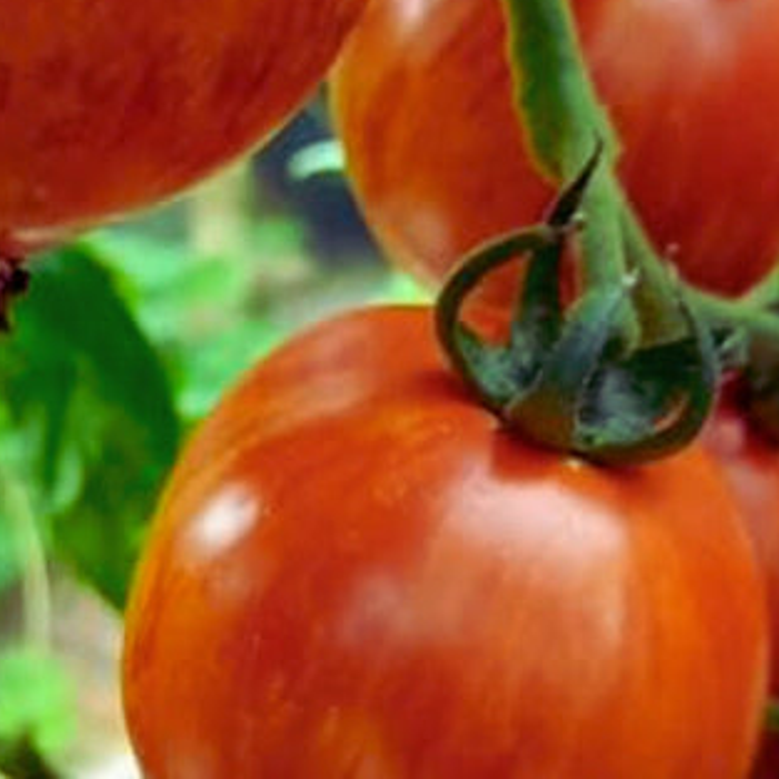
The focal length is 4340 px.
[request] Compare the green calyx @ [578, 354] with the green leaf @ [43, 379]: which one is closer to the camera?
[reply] the green calyx
